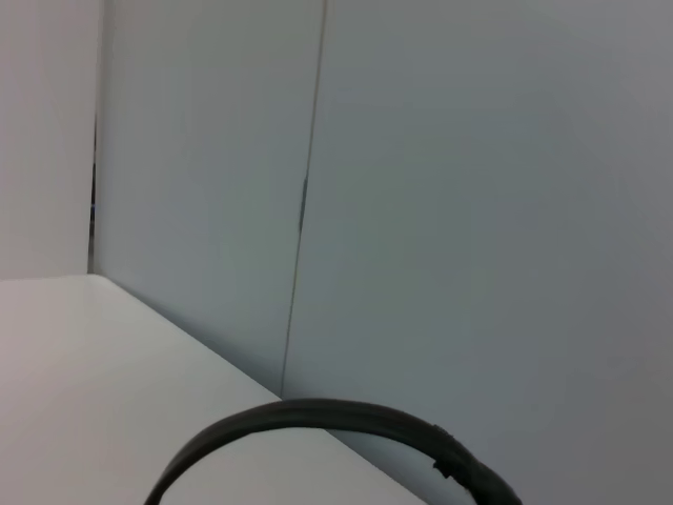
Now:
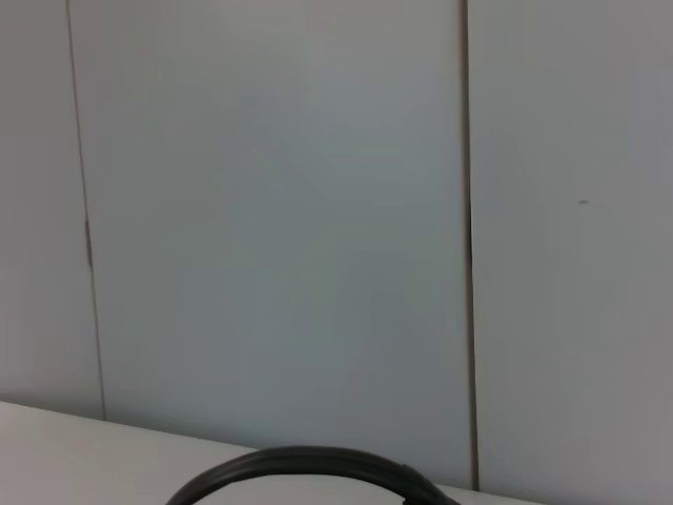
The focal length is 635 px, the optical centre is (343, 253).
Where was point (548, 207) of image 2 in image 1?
out of view
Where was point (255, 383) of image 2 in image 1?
[450, 428]
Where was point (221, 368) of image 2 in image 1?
[414, 394]
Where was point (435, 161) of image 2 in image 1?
out of view
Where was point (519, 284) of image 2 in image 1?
out of view
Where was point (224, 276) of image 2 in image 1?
[444, 291]
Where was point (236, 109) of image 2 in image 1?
[513, 89]
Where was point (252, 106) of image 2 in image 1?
[538, 90]
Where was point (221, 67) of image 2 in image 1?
[508, 29]
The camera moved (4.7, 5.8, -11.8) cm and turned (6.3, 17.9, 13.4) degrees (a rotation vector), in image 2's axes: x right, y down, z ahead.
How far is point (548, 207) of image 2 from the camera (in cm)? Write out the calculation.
Same point in image 1: out of view, so can't triangulate
Estimated depth ≈ 43.6 cm
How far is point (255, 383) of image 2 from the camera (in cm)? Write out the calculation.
Same point in image 1: (450, 428)
Lens distortion: small
With the camera's turn undone = (450, 428) rotated by (-6.3, -17.9, -13.4) degrees = (299, 495)
Shift in y = 495 − 383 = 112 px
Pixels from centre = 495 − 253 = 242 px
Depth = (focal length × move down − pixels from centre × move ahead) ÷ shift = (635 × 5.8 − 242 × (-11.8)) ÷ 112 = (3683 − (-2855.6)) ÷ 112 = 6538.6 ÷ 112 = 58.4 cm
